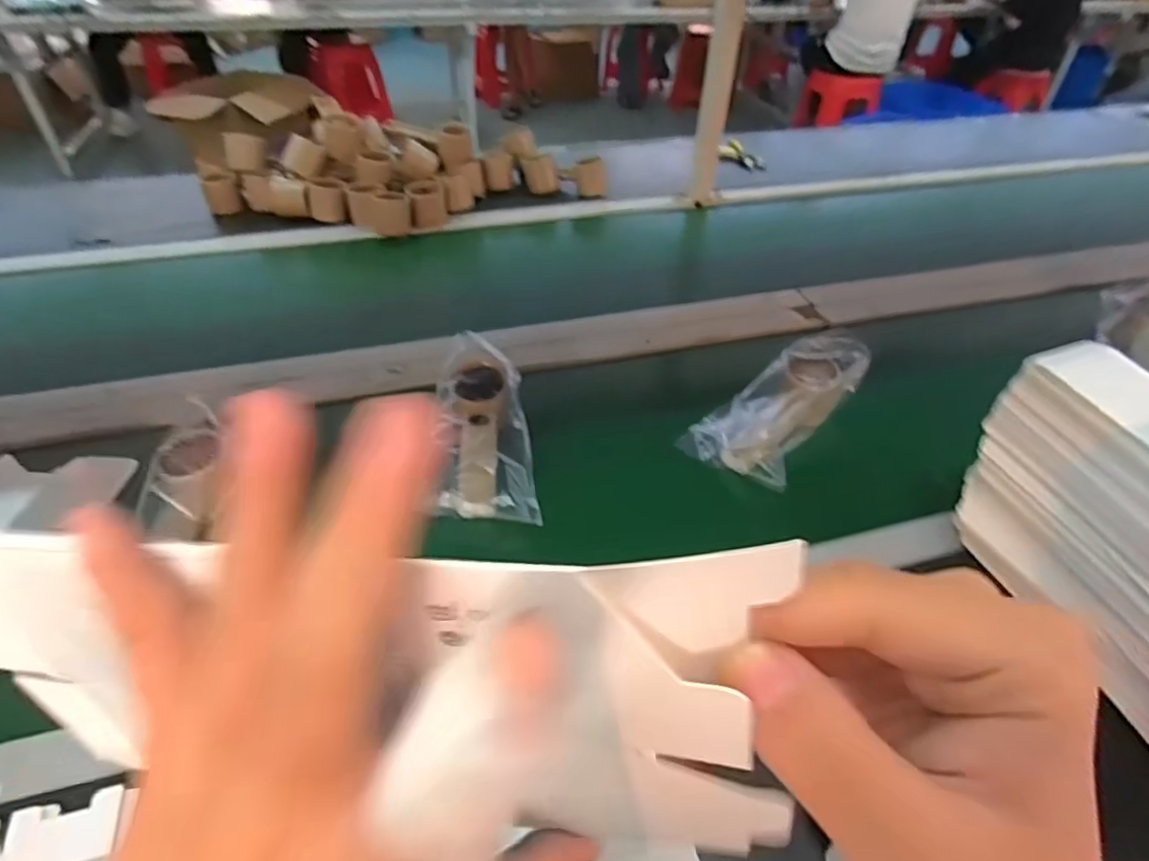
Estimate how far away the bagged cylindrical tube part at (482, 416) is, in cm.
57.8
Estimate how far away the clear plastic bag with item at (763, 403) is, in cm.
61.9
